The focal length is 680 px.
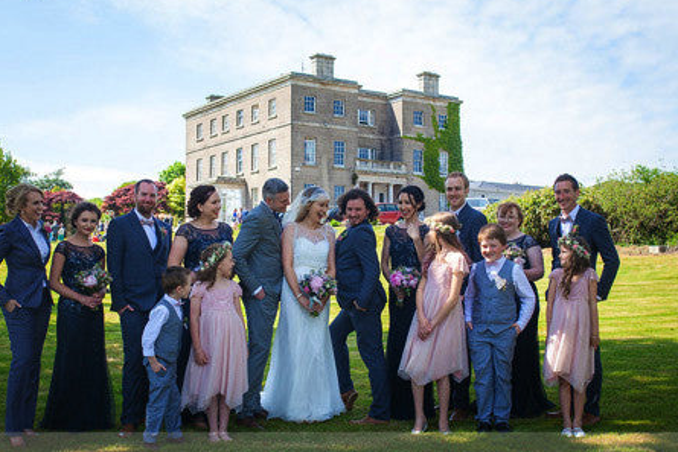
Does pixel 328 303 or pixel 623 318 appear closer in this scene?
pixel 328 303

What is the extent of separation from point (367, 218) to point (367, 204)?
137 mm

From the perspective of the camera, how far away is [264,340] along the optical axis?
20.9 feet

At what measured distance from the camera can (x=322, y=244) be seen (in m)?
6.80

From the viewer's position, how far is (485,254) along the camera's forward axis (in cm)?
629

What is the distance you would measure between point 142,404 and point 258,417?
1.18m

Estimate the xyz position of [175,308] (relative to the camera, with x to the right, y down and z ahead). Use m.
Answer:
(-1.35, 0.68, 5.55)

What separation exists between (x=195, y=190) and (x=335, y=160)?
1989 inches

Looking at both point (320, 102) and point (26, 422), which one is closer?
point (26, 422)

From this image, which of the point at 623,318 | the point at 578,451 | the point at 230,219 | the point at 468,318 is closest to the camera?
the point at 578,451

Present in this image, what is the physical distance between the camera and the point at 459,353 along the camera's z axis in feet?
20.0

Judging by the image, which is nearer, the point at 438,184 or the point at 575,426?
the point at 575,426

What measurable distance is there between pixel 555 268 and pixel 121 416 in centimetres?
434

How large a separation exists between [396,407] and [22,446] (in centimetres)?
340

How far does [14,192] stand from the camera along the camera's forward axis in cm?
574

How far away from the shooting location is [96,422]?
6036mm

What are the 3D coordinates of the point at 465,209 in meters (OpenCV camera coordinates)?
(1.28, -0.17, 6.98)

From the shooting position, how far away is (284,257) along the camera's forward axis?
261 inches

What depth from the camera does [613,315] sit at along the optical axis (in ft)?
50.1

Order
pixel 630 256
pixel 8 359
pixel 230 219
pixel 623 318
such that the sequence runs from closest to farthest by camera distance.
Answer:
pixel 8 359
pixel 623 318
pixel 630 256
pixel 230 219

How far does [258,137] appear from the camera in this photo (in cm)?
5667

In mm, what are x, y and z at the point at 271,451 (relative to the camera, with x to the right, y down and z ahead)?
(-520, 1750, 5196)

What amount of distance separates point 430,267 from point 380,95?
54.8 m
